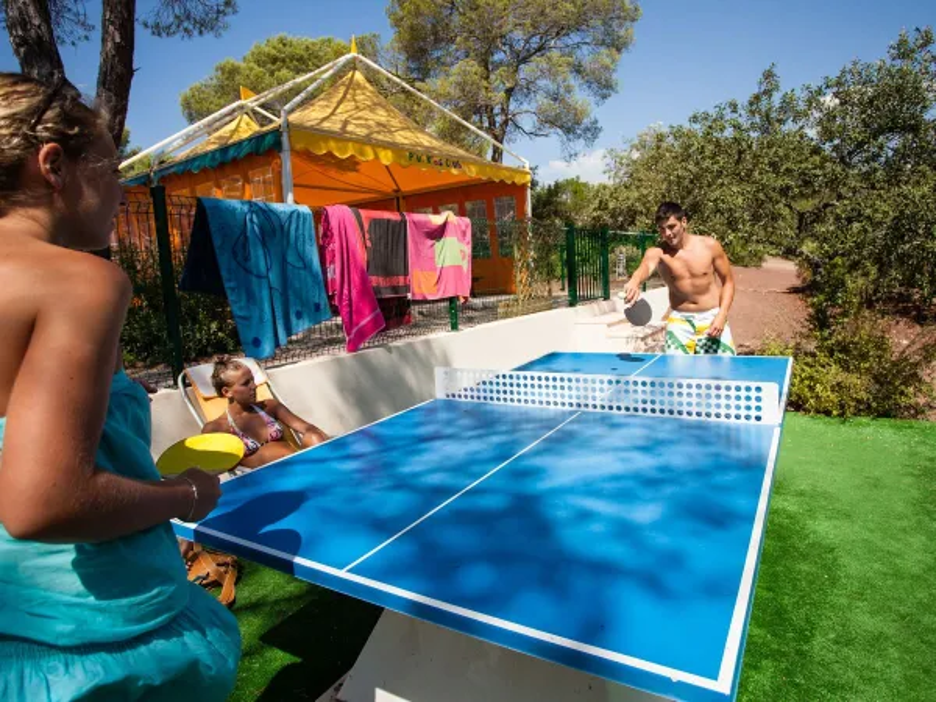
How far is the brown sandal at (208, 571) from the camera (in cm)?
319.9
